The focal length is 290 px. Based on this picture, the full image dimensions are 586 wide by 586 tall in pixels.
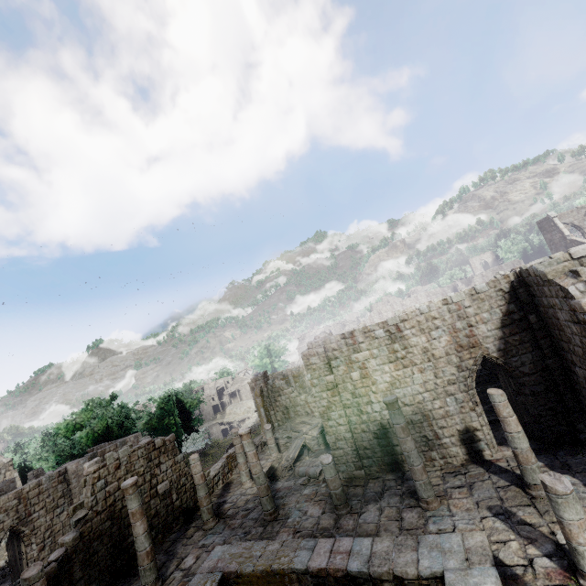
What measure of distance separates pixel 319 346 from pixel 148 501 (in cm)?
1149

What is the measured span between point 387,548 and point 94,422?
36.8m

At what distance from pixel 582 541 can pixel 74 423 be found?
53574 mm

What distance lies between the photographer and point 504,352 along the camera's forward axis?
40.7 ft

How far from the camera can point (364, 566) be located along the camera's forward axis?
8555mm

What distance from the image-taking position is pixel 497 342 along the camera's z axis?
12.5 m

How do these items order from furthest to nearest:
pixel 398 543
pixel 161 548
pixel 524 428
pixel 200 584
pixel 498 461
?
pixel 161 548, pixel 524 428, pixel 498 461, pixel 200 584, pixel 398 543

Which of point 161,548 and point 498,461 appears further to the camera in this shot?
point 161,548

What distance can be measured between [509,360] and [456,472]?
5.20 m

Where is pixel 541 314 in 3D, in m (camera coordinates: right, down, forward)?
(9.73, 0.84, 11.47)

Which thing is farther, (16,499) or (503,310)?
(16,499)

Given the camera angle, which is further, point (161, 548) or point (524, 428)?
point (161, 548)

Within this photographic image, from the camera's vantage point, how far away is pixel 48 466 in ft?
121

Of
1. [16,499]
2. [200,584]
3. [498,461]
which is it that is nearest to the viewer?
[200,584]

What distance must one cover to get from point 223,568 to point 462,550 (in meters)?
8.08

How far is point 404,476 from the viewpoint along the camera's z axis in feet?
43.4

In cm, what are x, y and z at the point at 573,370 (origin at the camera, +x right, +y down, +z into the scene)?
(1000, 276, 1044)

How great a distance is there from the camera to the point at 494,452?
1237 centimetres

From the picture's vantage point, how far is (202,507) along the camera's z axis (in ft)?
46.9

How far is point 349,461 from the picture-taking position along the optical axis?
47.3 feet

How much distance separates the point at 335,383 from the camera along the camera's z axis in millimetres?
14844

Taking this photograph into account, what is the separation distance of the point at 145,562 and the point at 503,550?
12216 mm

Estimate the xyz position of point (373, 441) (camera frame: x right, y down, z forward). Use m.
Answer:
(3.91, 7.26, 14.30)
